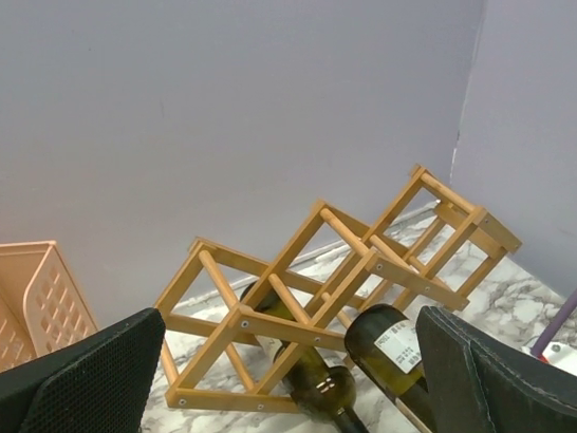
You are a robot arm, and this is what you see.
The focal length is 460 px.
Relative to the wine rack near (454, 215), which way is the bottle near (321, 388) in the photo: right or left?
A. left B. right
A
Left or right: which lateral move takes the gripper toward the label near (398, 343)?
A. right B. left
A
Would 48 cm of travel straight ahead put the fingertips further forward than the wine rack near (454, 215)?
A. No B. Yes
B
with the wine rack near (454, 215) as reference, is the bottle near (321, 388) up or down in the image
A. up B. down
B
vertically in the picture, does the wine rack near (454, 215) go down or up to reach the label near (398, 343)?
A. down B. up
A
